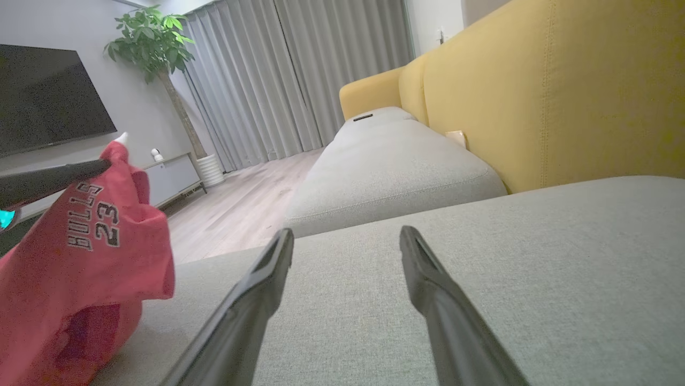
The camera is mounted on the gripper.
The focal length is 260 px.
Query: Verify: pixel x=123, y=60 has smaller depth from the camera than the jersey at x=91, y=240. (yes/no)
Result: no
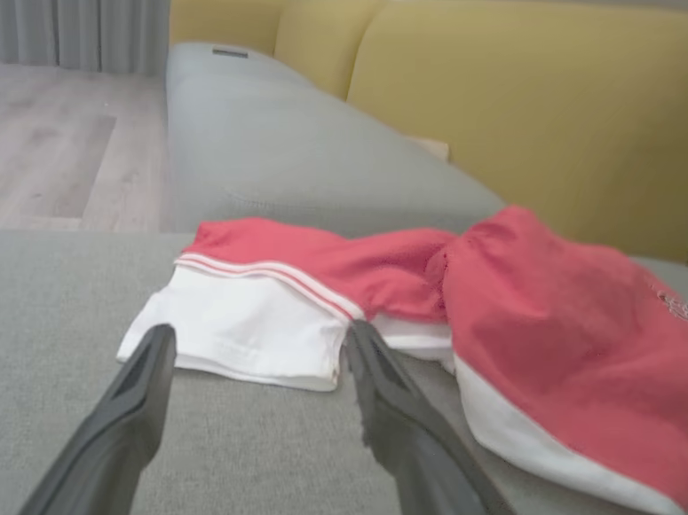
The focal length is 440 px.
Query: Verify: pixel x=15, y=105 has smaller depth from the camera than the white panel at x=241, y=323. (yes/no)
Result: no
